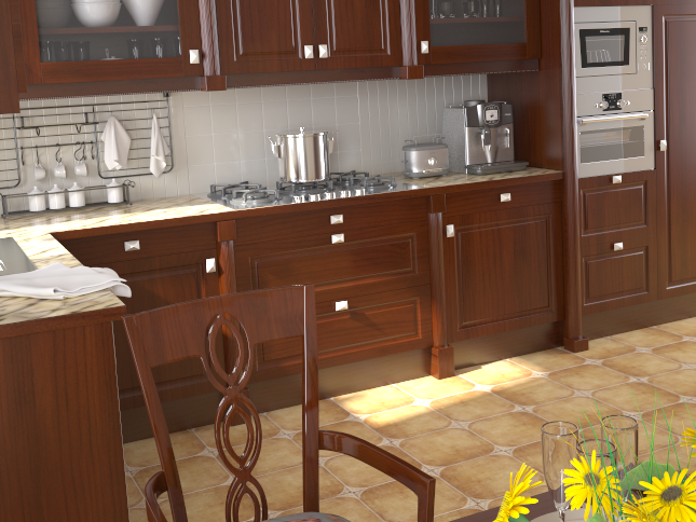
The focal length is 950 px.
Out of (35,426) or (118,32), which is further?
(118,32)

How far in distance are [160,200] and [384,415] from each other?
49.9 inches

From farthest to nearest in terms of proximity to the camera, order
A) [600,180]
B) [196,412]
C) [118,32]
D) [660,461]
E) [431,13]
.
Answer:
1. [600,180]
2. [431,13]
3. [196,412]
4. [118,32]
5. [660,461]

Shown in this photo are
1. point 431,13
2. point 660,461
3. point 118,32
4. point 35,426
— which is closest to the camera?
point 35,426

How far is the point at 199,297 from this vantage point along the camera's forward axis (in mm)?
3581

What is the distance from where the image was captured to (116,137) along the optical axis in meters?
3.84

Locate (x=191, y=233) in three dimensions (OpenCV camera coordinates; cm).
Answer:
(-57, -10, 352)

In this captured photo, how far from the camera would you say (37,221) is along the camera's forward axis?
3.54 meters

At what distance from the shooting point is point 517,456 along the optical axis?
3.22 metres

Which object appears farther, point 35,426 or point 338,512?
point 338,512

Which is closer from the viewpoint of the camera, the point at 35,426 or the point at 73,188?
the point at 35,426

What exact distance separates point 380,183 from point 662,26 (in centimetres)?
157

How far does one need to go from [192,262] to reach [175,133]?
2.42 feet

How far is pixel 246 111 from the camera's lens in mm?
4133

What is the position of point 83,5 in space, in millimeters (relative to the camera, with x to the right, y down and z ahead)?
(-930, -898, 3347)

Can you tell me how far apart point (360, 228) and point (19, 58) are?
195cm

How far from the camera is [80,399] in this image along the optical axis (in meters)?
2.18

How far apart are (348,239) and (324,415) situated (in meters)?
0.68

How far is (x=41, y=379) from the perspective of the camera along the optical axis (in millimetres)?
2141

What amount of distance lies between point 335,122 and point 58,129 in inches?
47.2

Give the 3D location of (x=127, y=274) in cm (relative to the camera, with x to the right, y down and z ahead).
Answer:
(-78, 4, 346)

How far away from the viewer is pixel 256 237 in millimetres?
3629

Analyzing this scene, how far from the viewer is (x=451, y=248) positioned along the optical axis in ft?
13.1
